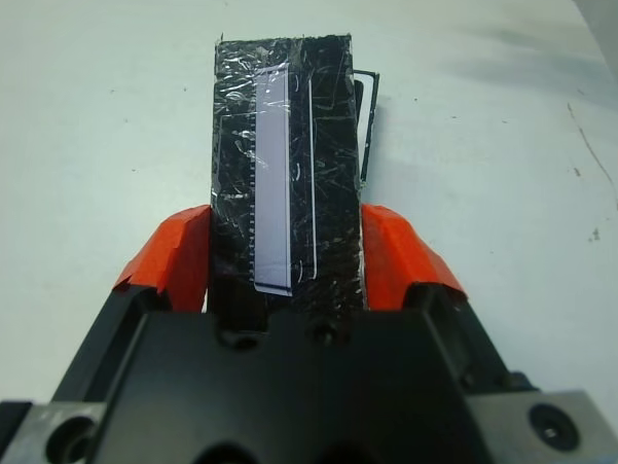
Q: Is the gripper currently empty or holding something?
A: Holding something
Q: Give the depth of point (184,7) relative to the camera. [cm]
A: 31.0
Q: Does the box at pixel (366,108) sit beyond the 30 cm mark from the camera? True or false?
A: false
Q: Need depth of the point at pixel (285,181) from the camera. [cm]
A: 12.1
Q: Say the depth of point (505,15). [cm]
A: 34.0
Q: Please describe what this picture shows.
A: A gripper with orange fingertips holds a shiny black rectangular object with a pale stripe along its face, above a white, slightly marked surface.
